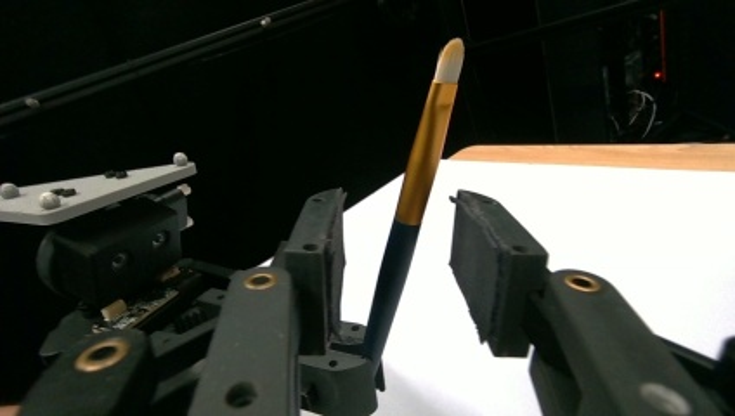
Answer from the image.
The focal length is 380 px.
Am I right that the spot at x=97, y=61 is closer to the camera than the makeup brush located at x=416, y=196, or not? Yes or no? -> No.
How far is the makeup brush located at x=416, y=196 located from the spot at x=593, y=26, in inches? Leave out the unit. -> 47.2
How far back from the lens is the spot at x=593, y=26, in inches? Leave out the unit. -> 39.7
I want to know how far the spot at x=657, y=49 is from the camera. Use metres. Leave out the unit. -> 1.596
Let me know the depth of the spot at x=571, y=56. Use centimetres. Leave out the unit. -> 131.0
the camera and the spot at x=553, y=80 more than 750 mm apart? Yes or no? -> Yes.
